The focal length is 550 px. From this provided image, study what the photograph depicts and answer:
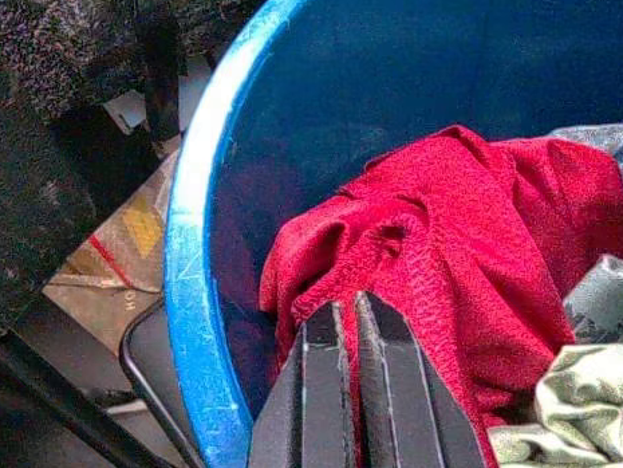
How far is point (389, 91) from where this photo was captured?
26.4cm

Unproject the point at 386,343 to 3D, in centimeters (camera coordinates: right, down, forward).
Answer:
(1.2, 1.8, 9.2)

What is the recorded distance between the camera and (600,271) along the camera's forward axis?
0.611 feet

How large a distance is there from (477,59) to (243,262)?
17.4cm

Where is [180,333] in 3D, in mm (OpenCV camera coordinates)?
(-33, 25, 134)

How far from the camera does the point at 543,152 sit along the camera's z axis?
0.735 feet

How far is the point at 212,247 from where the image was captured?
0.498 ft

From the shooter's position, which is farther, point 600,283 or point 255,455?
point 600,283

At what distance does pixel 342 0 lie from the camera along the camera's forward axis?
0.217m

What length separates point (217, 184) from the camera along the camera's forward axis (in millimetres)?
163

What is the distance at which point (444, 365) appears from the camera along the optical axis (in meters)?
0.136

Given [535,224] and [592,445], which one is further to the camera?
[535,224]

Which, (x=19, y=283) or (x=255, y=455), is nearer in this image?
(x=255, y=455)

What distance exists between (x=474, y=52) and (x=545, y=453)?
19.5 centimetres

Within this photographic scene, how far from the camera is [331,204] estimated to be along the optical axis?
0.596ft

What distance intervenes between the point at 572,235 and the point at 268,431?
0.185 meters

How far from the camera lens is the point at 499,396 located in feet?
0.554

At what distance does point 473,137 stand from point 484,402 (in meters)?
0.100

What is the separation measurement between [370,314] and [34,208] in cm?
23.7

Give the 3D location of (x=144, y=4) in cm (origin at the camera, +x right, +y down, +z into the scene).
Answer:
(-7.0, -9.5, 22.7)

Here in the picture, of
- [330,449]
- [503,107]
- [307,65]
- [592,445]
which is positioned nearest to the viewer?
[330,449]

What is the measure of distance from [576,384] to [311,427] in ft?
0.353

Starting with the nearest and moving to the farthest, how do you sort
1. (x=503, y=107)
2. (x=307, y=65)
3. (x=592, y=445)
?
(x=592, y=445), (x=307, y=65), (x=503, y=107)
